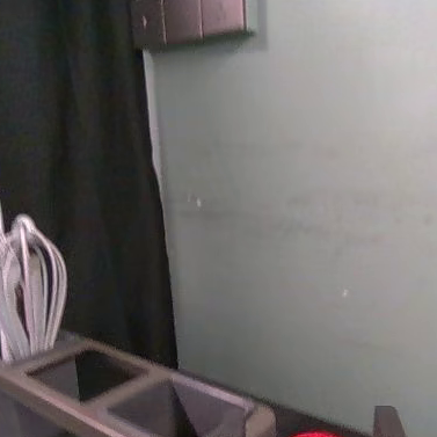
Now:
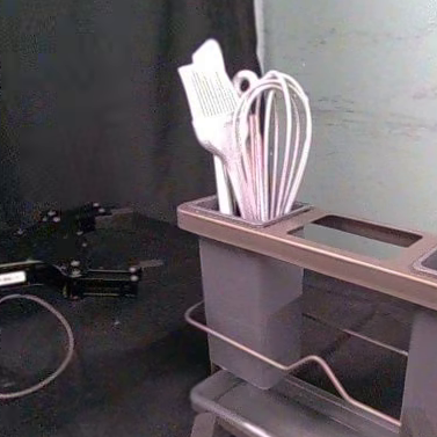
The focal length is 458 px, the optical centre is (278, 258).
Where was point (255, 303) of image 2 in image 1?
[17, 435]
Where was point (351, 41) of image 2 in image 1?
[233, 152]
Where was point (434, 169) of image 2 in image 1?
[313, 267]
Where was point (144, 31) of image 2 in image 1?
[38, 145]
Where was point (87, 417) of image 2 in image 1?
out of view
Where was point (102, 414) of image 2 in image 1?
out of view
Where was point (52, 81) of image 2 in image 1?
out of view
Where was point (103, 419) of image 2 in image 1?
out of view
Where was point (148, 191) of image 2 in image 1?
hidden
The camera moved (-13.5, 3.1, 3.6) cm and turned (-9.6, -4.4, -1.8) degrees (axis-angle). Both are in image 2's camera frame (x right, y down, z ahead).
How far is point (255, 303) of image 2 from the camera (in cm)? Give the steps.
Same point in image 1: (17, 435)
Lens distortion: small
Corrected for the turn = (17, 435) rotated by (9.6, 4.4, 1.8) degrees = (69, 340)
Shift in x = 69 - 255 = -186 px
Pixels from centre = 69 - 278 = -209 px
Depth = (focal length · move right - pixels from centre · move ahead) / shift = (458 · (-13.5) - (-209) · 3.6) / (-186) = (-6183 - (-752.4)) / (-186) = -5430.6 / (-186) = 29.2 cm
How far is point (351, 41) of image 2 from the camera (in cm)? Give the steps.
Same point in image 1: (233, 152)
Lens distortion: small
Corrected for the turn = (233, 152) rotated by (9.6, 4.4, 1.8) degrees = (272, 67)
Shift in x = 272 - 351 = -79 px
Pixels from centre = 272 - 278 = -6 px
Depth = (focal length · move right - pixels from centre · move ahead) / shift = (458 · (-13.5) - (-6) · 3.6) / (-79) = (-6183 - (-21.6)) / (-79) = -6161.4 / (-79) = 78.0 cm
